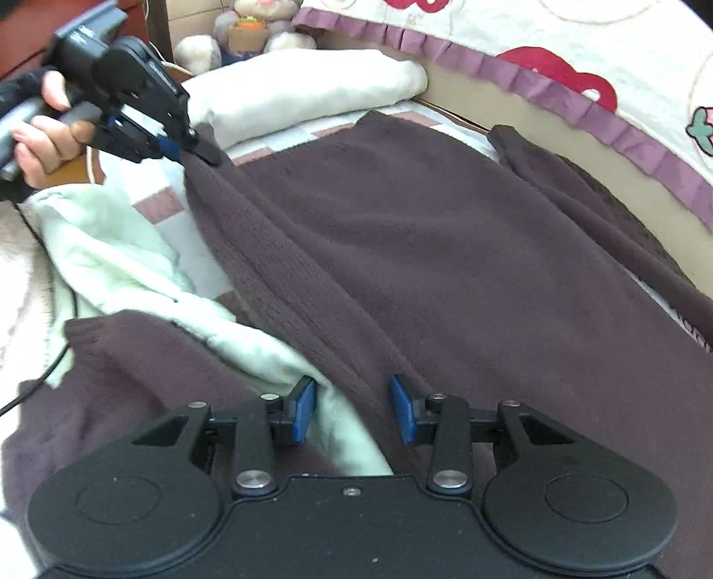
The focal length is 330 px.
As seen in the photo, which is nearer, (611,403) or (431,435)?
(431,435)

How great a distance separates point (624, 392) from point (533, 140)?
1.232 ft

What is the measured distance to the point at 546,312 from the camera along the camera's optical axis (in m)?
0.188

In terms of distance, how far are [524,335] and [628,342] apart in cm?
9.4

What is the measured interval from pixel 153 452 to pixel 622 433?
0.221m

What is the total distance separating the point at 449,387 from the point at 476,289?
68 millimetres

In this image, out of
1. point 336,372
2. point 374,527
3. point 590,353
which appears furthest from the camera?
point 590,353

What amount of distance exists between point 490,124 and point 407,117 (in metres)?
0.128

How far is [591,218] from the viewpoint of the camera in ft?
0.868

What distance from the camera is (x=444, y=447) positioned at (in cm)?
6.8

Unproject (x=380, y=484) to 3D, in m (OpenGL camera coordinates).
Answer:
(0.006, -0.034, -0.056)

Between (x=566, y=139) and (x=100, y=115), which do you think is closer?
(x=100, y=115)

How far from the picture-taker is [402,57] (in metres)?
0.462

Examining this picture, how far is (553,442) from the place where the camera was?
0.070 metres

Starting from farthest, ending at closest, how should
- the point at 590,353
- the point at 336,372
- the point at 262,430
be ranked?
the point at 590,353, the point at 336,372, the point at 262,430

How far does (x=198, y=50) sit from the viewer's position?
20.04 inches

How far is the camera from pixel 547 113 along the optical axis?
0.342 meters

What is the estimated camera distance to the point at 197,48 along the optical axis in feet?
1.657

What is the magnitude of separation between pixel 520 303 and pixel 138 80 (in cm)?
28.4

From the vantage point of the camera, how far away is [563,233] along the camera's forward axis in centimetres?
23.6

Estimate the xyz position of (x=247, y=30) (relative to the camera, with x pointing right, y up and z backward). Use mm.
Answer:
(-216, 583, -520)

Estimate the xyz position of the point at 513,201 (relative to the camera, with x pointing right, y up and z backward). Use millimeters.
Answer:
(141, 87, -255)

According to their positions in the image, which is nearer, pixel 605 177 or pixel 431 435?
pixel 431 435
